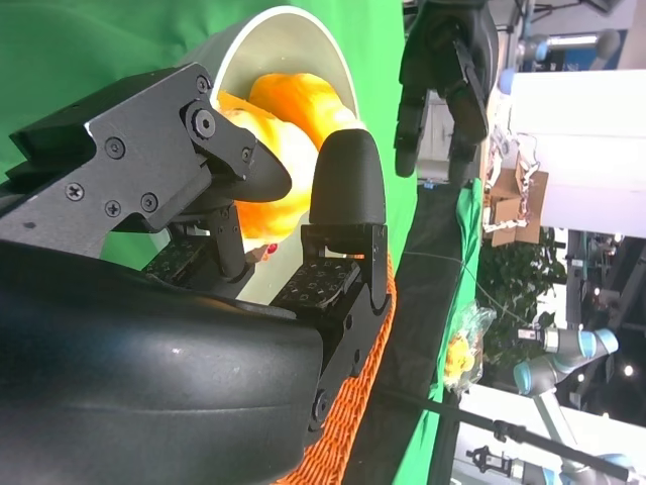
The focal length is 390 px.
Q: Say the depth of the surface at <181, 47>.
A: 0.27 m
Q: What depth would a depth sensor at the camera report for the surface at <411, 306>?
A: 1.06 m
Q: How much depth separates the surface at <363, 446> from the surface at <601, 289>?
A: 3.60 m
